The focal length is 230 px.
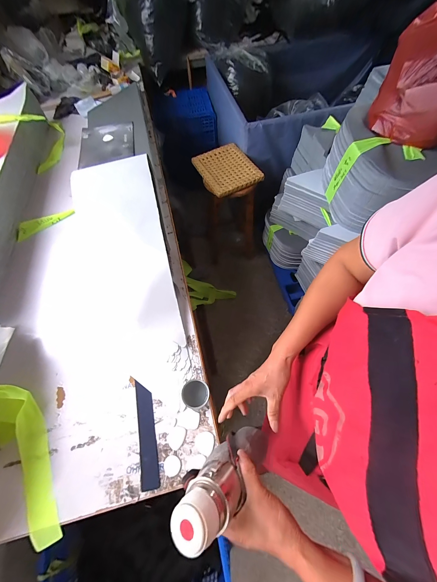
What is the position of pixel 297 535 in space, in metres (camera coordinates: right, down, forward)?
(0.102, 0.314, 0.292)

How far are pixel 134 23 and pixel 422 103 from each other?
151.7 centimetres

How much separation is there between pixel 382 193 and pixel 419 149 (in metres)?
0.16

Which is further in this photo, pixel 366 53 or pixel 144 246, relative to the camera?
pixel 366 53

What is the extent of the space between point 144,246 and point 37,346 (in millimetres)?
424

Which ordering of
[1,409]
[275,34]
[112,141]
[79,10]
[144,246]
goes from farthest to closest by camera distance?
[275,34], [79,10], [112,141], [144,246], [1,409]

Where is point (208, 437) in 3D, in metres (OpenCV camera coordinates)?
(-0.023, 0.338, 0.524)

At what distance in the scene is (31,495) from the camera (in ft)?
1.57

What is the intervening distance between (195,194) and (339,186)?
910mm

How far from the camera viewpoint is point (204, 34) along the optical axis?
1.34 metres

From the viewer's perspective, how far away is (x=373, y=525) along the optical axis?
0.738ft

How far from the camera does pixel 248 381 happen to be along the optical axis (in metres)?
0.43

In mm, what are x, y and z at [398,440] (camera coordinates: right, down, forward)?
(170, 142, 215)

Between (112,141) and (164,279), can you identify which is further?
(112,141)

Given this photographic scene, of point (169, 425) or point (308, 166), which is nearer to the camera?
point (169, 425)

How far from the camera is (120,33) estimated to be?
1.18m

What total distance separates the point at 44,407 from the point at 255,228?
4.729ft

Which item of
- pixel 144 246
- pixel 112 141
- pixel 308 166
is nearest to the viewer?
pixel 144 246

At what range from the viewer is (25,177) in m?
0.94

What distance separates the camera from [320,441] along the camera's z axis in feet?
0.96

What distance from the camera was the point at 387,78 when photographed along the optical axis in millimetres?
642

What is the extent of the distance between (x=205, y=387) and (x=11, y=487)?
19.04 inches

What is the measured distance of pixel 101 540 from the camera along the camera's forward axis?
813mm
